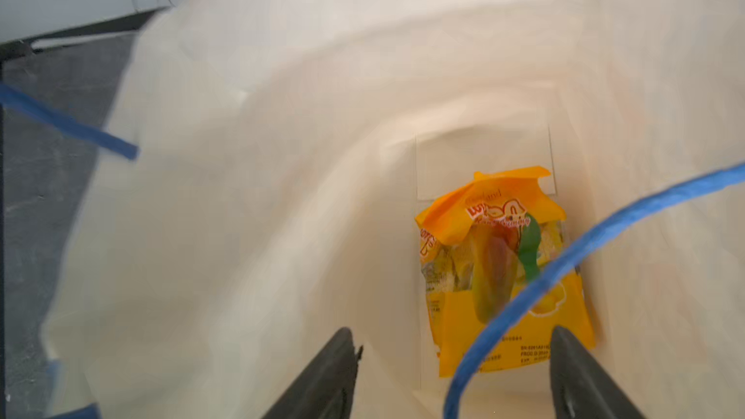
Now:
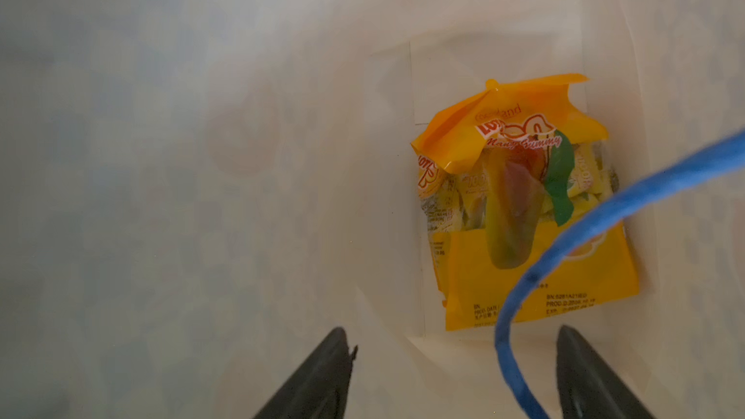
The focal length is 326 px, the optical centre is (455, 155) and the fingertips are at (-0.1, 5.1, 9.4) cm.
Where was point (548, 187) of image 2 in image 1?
[521, 257]
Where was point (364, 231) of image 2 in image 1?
[372, 292]
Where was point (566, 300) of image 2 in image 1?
[536, 351]
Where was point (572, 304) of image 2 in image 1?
[541, 354]
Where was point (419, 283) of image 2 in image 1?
[417, 339]
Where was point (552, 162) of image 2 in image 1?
[523, 238]
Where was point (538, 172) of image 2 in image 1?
[514, 244]
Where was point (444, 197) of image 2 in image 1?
[440, 263]
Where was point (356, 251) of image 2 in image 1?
[366, 310]
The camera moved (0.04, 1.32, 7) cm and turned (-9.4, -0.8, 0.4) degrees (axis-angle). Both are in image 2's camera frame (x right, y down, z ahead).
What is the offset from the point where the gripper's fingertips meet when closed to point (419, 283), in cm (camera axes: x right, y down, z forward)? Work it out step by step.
In image 1: (417, 339)
Lens distortion: small
Without the rotation = (417, 339) rotated by (9.4, 0.8, -0.4) degrees = (425, 274)
Shift in y = 274 - 283 = -9 px, too small to triangulate
Depth by eye ≈ 27.1 cm
Right of the camera ≈ -3.0 cm
Down from the camera ≈ 10.0 cm
Offset = (right, down, depth) - fingertips = (-3.0, 10.0, 27.1) - (-0.1, 5.1, 9.4) = (-2.9, 4.9, 17.7) cm
If I closed now, would that point be between the fingertips? no
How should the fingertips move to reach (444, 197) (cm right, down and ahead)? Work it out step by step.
In image 1: (440, 263)
Lens distortion: small
Without the rotation = (440, 263) rotated by (9.4, 0.8, -0.4) degrees = (446, 206)
Shift in y = 206 - 197 = 9 px, too small to triangulate
Depth by eye ≈ 24.2 cm
Right of the camera ≈ -0.8 cm
Down from the camera ≈ 2.9 cm
Offset = (right, down, depth) - fingertips = (-0.8, 2.9, 24.2) - (-0.1, 5.1, 9.4) = (-0.7, -2.2, 14.8) cm
If I closed now, would that point be between the fingertips? no
